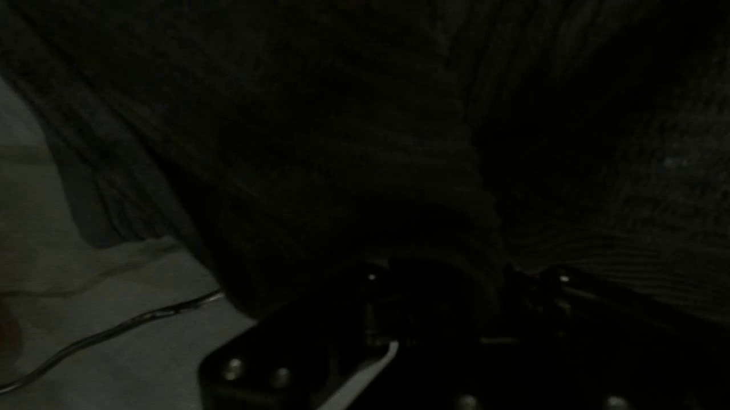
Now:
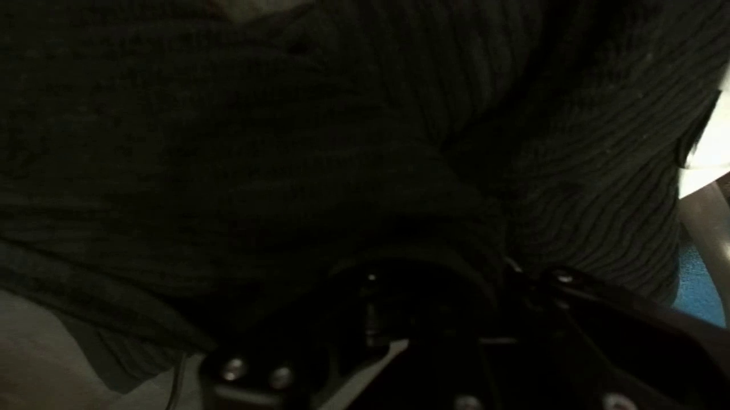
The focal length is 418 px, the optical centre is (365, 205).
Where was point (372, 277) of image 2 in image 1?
on the gripper
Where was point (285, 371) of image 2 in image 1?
on the gripper
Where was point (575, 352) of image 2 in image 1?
on the gripper
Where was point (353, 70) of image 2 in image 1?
out of view
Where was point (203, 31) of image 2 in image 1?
out of view
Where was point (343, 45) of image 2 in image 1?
out of view
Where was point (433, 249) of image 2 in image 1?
on the gripper
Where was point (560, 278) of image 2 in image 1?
on the gripper
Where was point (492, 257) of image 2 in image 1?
on the gripper
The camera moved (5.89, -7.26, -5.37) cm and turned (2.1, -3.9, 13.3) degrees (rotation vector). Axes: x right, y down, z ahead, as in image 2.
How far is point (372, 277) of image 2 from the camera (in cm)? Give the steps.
Match in image 1: it moves with the camera, so can't triangulate
Depth by eye: about 11.9 cm
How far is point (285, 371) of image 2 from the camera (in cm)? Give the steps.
Match in image 1: it moves with the camera, so can't triangulate
Depth by eye: about 8.6 cm
